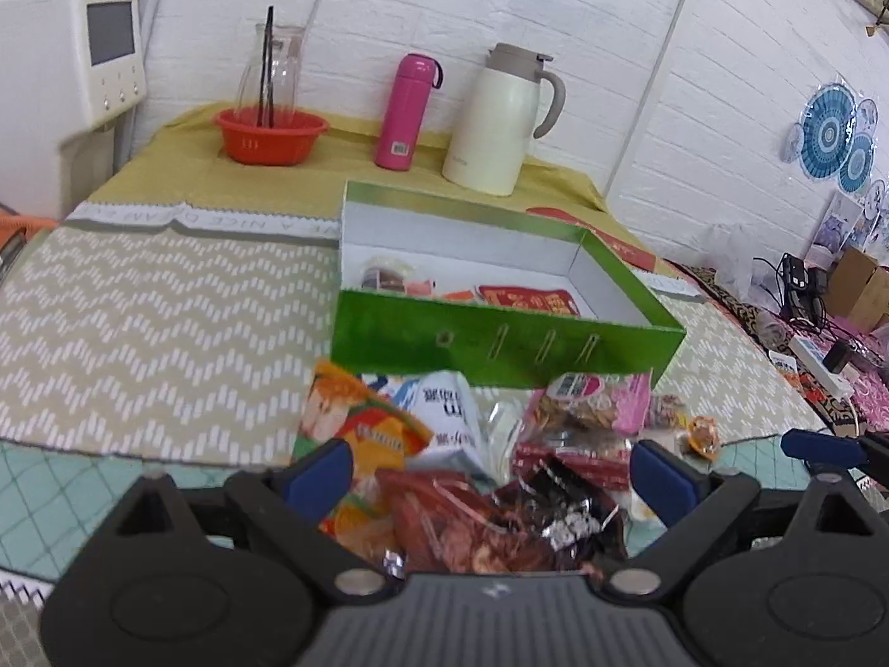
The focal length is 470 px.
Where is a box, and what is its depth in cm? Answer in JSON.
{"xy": [455, 242], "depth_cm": 49.8}
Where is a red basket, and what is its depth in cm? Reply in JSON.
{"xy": [248, 142], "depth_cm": 55.2}
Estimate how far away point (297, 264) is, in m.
0.403
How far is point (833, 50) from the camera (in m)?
0.898
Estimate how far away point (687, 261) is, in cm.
118.6
